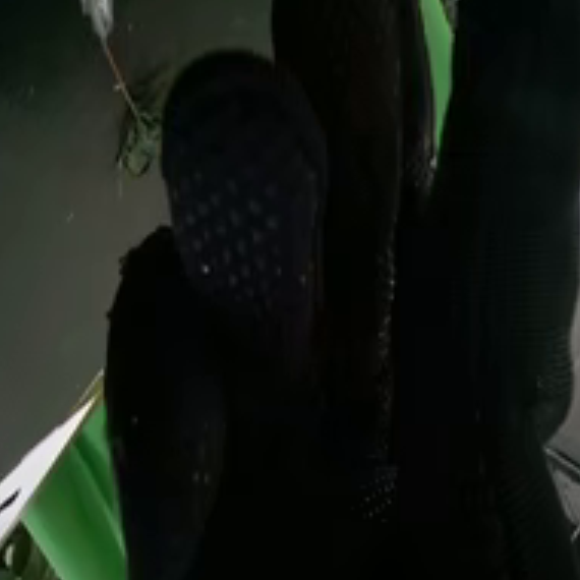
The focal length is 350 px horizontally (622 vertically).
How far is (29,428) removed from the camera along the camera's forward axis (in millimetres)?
240

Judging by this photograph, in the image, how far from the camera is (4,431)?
0.21 meters

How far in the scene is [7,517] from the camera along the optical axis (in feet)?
1.11

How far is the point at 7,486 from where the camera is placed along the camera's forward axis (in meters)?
0.28

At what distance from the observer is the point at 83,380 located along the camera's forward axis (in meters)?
0.28

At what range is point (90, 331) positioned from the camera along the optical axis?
0.758 feet

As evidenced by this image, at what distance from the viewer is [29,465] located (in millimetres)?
293

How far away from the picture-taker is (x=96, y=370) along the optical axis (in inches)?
11.76
